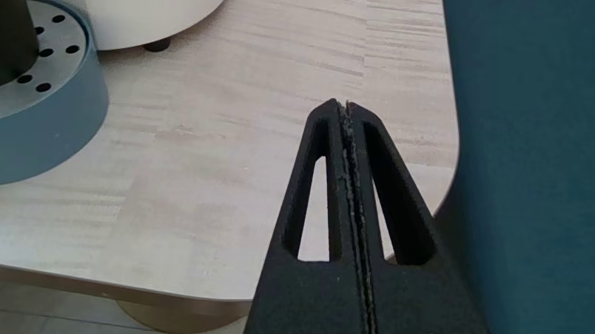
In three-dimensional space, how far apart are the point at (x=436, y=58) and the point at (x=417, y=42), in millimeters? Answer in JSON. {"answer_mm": 23}
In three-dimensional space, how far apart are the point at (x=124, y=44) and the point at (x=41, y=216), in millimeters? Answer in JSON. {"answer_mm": 133}
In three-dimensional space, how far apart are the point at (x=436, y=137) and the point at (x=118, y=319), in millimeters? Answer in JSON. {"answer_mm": 896}
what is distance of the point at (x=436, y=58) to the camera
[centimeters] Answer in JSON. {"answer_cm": 35}
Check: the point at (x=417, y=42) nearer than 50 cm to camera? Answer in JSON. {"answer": true}
